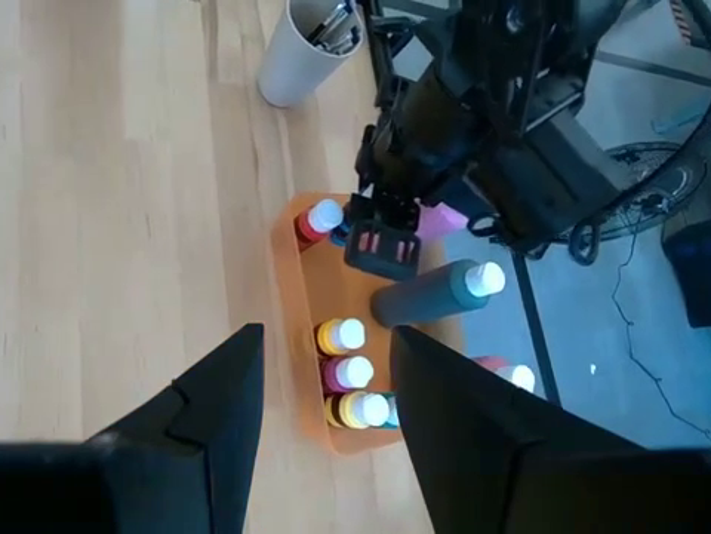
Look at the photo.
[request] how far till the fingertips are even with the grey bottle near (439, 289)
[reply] Still 32.7cm.
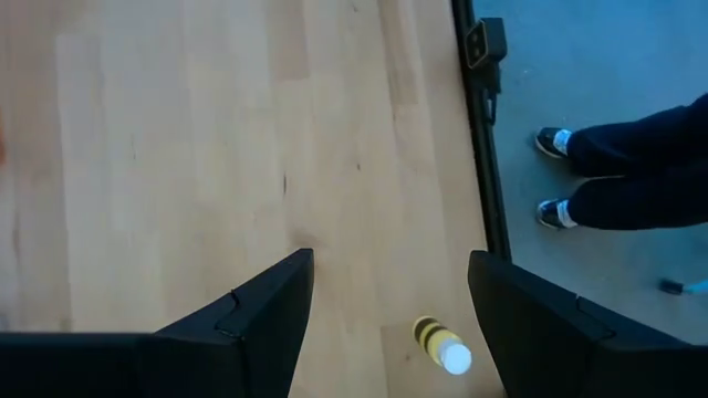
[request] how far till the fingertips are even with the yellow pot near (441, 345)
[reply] Still 17.3cm.
